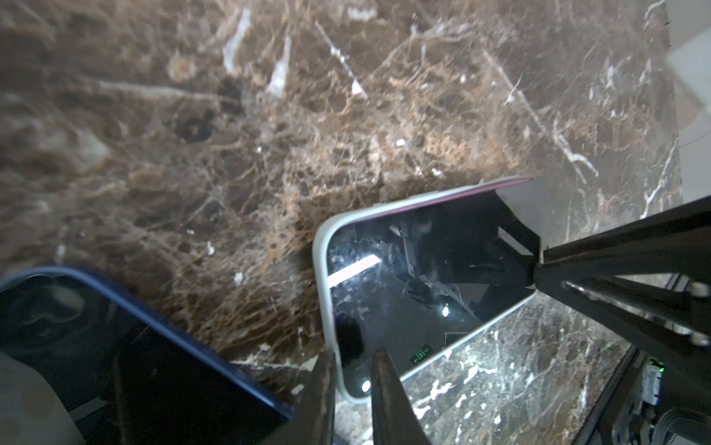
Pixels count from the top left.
<question>Is pixel [166, 96] further back in the scene than pixel [514, 315]? Reply YES or NO.</question>
<answer>NO</answer>
<question>depth from camera for pixel [106, 234]
Reply in plain English.</question>
<answer>7.4 centimetres.</answer>
<question>Need depth of pixel [615, 71] from the camera. Reply in plain English.</question>
<answer>The depth is 24.5 centimetres.</answer>
<question>In terms of distance from the camera, does pixel [335, 211] exceed pixel [538, 121]? Reply YES or NO.</question>
<answer>NO</answer>
<question>From where this photo was taken, how far away is pixel [613, 293]? Reply in plain English.</question>
<answer>14.5 centimetres from the camera.</answer>
<question>What's the spatial distance between pixel [615, 71] and pixel [106, 234]? Reply in plain English.</question>
<answer>roughly 40.1 centimetres</answer>
<question>dist pixel [166, 96] to pixel [514, 315]? Reply in plain English.</question>
<answer>About 21.5 centimetres.</answer>
<question>Distance from pixel [538, 121] to pixel [613, 293]? Reply in plain English.</question>
<answer>Looks like 11.4 centimetres.</answer>
